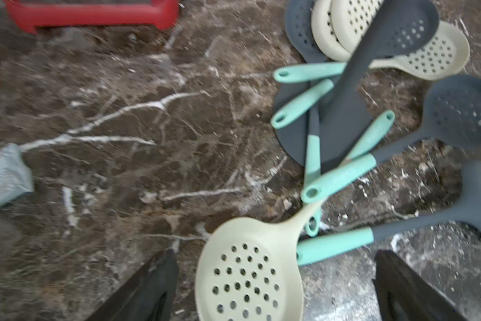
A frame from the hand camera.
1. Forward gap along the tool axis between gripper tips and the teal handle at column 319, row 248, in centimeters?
10.4
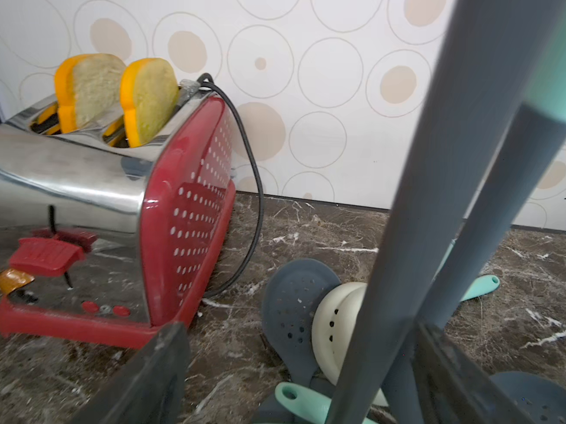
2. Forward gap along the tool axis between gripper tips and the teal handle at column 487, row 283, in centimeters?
24.6
